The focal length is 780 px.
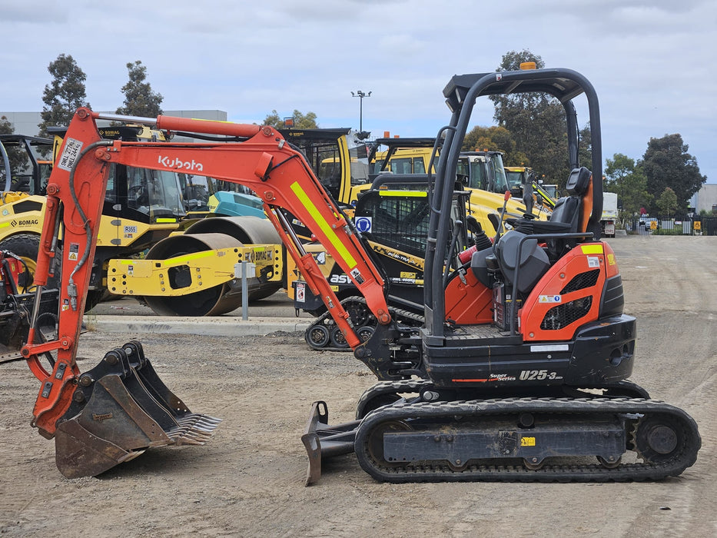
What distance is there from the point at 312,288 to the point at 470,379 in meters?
1.78

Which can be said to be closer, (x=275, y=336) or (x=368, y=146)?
(x=275, y=336)

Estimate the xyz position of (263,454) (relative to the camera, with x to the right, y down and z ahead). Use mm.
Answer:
(-762, 1483, 6223)

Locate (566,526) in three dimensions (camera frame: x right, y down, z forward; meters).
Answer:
(1.21, 1.49, 4.51)

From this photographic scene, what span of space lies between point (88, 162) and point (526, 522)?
4.14 meters

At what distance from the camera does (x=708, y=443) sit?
20.8ft

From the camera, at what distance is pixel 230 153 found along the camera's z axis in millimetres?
6102

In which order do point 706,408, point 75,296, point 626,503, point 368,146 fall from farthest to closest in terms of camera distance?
point 368,146, point 706,408, point 75,296, point 626,503

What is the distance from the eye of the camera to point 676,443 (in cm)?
542

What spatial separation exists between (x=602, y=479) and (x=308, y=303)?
21.5ft

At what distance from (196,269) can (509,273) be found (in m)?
8.31

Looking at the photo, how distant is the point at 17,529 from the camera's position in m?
4.67

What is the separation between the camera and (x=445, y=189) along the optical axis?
5.43 meters

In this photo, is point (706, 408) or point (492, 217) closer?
point (706, 408)

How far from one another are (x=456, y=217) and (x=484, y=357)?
274cm

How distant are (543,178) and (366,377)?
101ft

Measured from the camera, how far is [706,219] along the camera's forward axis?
53.3 metres

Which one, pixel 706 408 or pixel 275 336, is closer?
pixel 706 408

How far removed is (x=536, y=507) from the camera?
4816 millimetres

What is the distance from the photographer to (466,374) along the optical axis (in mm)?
5445

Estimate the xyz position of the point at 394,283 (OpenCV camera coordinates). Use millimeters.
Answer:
(515, 214, 11109)

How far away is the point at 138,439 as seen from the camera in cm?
572

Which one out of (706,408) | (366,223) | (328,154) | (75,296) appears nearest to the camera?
(75,296)
